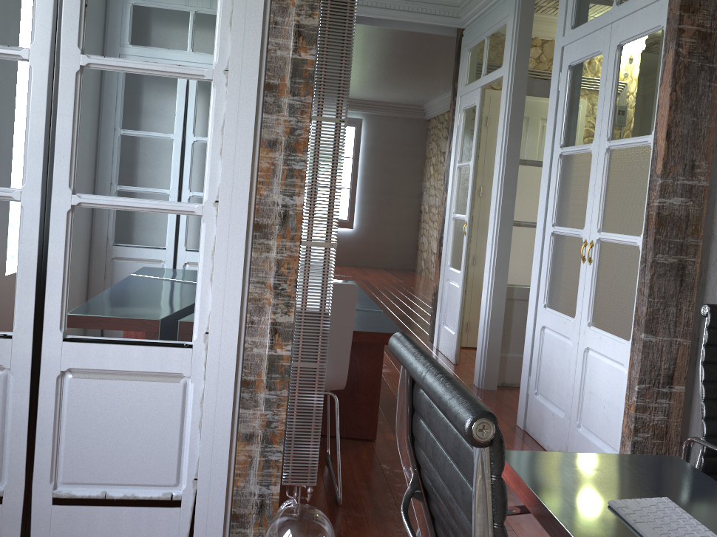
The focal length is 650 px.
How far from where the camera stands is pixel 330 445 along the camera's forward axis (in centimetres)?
333

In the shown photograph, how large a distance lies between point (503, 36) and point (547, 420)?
2.69 meters

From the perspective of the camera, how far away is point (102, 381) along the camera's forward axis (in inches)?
83.3

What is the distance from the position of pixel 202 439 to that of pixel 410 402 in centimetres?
124

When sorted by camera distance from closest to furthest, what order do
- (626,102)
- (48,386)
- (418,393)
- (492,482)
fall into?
(492,482), (418,393), (48,386), (626,102)

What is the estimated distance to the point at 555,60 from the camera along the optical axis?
3.65m

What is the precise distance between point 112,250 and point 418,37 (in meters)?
5.50

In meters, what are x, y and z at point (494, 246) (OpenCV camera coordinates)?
(0.94, -0.15, 4.49)

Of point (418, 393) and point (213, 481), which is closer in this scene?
point (418, 393)

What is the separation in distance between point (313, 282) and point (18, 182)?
964mm

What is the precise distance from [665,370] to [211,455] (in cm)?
155

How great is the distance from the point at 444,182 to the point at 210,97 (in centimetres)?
405

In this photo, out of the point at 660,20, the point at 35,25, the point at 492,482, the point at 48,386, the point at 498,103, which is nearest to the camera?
the point at 492,482

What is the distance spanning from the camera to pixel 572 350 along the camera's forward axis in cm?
329

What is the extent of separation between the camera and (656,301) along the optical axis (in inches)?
87.0

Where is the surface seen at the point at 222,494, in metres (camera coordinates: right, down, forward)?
(-0.45, 0.74, 2.19)

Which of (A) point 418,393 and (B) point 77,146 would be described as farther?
(B) point 77,146

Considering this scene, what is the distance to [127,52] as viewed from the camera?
2.01 m

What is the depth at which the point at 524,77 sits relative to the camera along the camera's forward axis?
14.3 ft

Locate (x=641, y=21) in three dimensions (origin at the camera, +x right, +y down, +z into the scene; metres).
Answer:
(1.24, -1.08, 2.81)

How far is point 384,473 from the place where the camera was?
120 inches

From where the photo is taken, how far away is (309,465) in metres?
2.18

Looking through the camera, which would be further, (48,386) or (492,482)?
(48,386)
